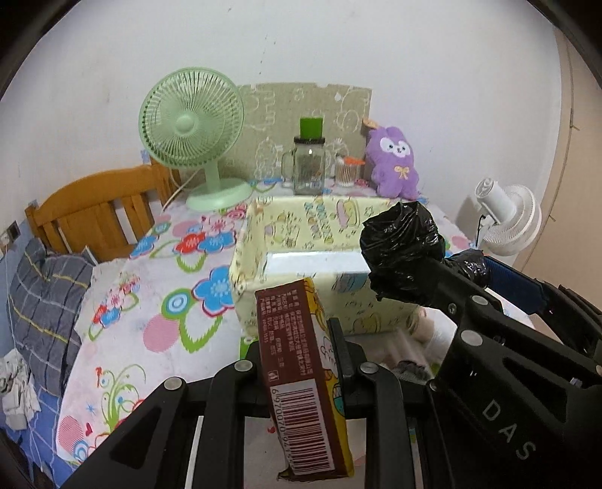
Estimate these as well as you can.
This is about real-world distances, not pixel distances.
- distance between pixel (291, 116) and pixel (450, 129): 52.0 cm
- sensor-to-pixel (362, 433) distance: 16.4 cm
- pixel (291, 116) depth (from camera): 53.5 cm
